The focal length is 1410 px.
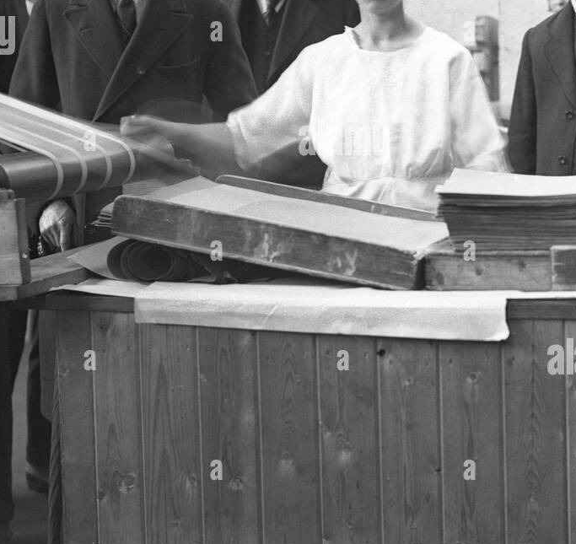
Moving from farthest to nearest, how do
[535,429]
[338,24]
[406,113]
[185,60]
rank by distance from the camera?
[338,24], [185,60], [406,113], [535,429]

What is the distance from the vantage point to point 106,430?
204 centimetres

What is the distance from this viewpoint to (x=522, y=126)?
2.87 metres

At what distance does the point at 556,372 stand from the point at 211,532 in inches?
21.2

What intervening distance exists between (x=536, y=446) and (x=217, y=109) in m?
1.43

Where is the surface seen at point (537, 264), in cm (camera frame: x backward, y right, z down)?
(-186, 33, -1)

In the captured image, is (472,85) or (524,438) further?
(472,85)

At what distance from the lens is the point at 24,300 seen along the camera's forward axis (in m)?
2.06

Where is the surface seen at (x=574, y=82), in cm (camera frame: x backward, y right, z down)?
(-273, 56, -37)

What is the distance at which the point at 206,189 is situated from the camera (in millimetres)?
2167

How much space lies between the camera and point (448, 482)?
6.23 feet

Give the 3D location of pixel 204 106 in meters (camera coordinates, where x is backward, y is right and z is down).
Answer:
(-3.03, -0.18, -0.36)

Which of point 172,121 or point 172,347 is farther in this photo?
point 172,121

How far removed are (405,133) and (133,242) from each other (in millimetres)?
653

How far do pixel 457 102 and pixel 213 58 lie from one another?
73cm

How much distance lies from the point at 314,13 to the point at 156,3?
0.66 m

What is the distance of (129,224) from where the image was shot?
2.00 m

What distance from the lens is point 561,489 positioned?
1859mm

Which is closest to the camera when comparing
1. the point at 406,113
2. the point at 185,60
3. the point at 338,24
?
the point at 406,113

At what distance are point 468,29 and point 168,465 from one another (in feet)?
16.2

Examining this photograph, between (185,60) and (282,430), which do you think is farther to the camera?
(185,60)

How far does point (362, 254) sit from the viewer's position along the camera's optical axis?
194cm

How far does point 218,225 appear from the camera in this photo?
1.96 meters
